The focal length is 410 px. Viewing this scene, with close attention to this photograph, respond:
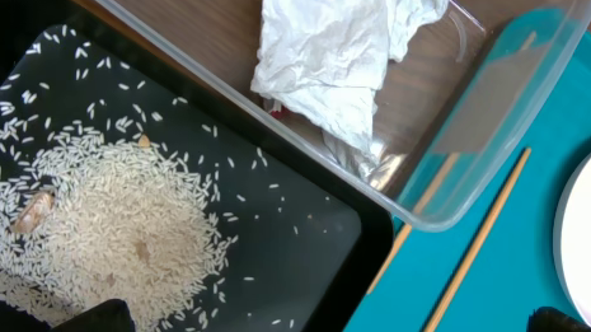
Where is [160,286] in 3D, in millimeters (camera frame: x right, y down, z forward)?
(-87, 79, 276)

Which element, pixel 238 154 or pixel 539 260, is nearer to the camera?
pixel 238 154

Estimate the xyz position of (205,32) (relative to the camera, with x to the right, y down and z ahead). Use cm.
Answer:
(-6.0, -9.0, 28.9)

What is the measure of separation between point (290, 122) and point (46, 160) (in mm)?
155

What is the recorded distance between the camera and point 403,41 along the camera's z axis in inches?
10.70

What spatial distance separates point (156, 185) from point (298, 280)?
0.114m

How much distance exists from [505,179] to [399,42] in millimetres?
137

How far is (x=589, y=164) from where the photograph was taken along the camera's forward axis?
0.975 feet

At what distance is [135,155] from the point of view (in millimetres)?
277

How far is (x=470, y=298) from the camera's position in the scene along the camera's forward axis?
302 mm

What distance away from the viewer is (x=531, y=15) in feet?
0.877

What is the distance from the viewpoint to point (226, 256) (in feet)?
0.927

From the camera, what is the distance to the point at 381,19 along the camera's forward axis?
23.9 centimetres

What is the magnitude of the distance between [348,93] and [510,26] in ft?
0.506

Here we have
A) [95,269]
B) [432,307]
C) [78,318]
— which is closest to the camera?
[78,318]

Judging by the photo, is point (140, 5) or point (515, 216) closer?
point (140, 5)

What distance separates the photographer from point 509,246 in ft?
1.007

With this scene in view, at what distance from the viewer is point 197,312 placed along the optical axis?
28.0 cm

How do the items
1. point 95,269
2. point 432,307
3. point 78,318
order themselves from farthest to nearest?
point 432,307, point 95,269, point 78,318

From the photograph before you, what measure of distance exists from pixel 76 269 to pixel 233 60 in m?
0.168

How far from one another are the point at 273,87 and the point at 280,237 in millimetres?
116

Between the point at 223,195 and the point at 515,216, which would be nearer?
the point at 223,195

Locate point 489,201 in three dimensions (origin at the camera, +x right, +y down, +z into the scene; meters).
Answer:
(0.150, 0.027, 0.305)
